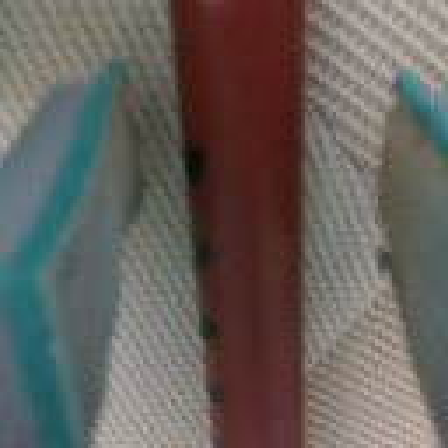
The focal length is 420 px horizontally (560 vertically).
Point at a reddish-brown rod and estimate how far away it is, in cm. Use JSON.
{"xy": [243, 211], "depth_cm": 7.7}
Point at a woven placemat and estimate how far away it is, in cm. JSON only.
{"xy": [351, 264], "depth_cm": 10.6}
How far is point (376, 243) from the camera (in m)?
0.104
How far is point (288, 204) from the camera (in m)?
0.078
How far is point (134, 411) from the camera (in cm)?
12.7
